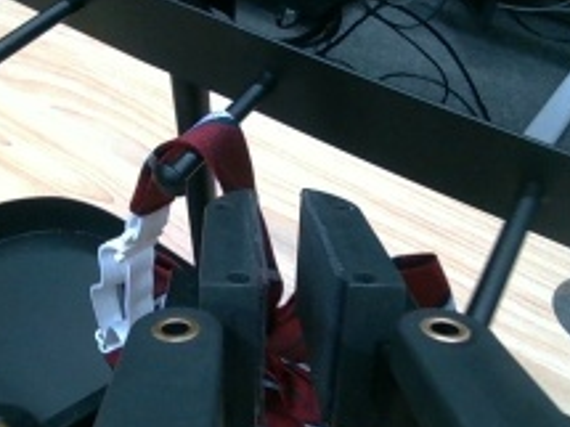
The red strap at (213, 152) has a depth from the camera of 12 cm.
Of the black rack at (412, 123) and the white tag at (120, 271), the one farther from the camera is the white tag.
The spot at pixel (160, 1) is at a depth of 15 cm.
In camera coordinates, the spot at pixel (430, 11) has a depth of 178 cm.
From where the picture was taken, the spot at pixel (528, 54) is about 166 cm away.
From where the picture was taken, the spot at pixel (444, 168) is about 14 cm away.
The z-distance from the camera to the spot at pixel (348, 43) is 166 cm.
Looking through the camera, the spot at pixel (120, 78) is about 45 cm away.
